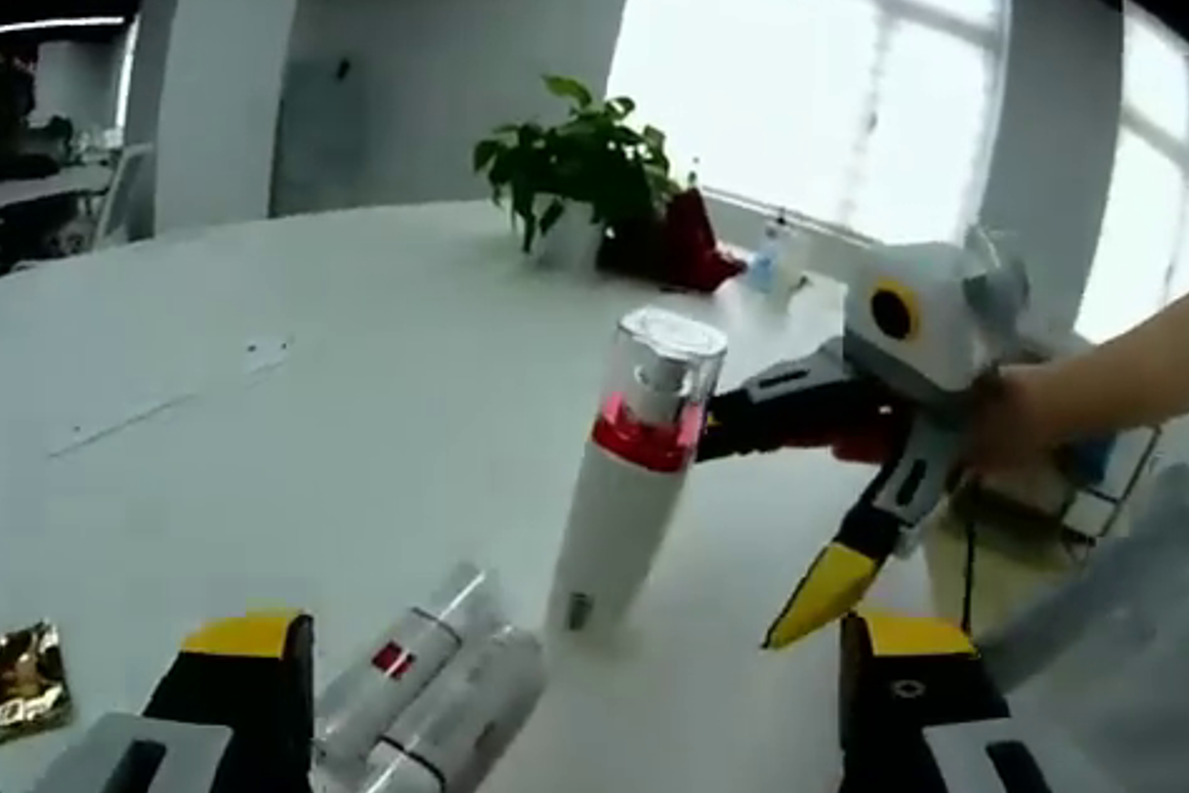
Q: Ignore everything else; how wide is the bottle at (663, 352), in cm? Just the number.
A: 4.0
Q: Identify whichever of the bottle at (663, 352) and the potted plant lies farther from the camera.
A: potted plant
